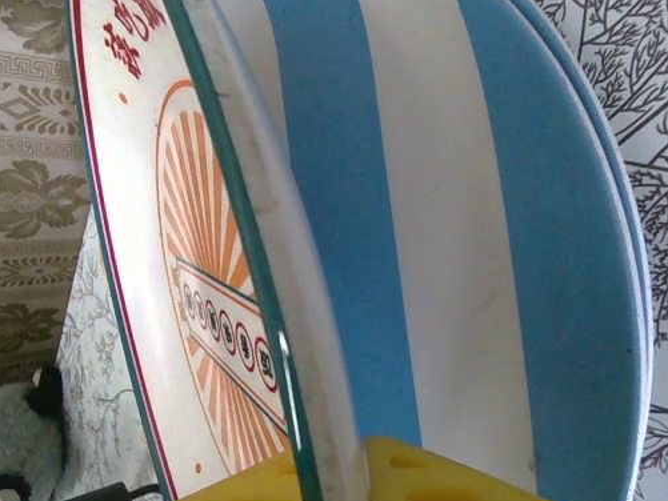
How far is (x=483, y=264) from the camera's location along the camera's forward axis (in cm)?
10.6

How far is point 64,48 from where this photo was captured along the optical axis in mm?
283

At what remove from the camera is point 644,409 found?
3.51 inches

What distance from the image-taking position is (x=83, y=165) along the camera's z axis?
0.343 meters

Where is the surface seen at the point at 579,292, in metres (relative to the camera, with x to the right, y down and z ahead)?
(0.044, 0.008, 0.093)

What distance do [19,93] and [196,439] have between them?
22.1cm

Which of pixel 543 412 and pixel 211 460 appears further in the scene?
pixel 211 460

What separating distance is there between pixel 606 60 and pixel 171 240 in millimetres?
140

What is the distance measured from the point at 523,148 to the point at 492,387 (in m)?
0.048

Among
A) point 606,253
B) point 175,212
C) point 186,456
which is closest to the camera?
point 606,253

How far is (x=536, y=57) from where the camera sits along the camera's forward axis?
0.094m

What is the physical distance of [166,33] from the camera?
4.90 inches

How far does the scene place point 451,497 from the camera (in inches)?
2.75

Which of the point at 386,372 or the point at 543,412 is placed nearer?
the point at 543,412

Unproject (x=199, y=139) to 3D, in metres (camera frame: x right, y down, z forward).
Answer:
(-0.036, -0.030, 0.141)

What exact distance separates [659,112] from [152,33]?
112mm

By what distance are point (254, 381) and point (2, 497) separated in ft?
1.003

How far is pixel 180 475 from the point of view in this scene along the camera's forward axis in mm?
196

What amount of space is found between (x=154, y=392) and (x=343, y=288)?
4.45 inches

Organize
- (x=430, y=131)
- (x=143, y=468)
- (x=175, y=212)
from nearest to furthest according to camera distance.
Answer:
(x=430, y=131) → (x=175, y=212) → (x=143, y=468)

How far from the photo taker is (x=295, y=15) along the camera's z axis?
0.443 feet

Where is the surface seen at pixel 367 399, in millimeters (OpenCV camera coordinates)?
(8, 37, 129)

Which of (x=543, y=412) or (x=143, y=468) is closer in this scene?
(x=543, y=412)
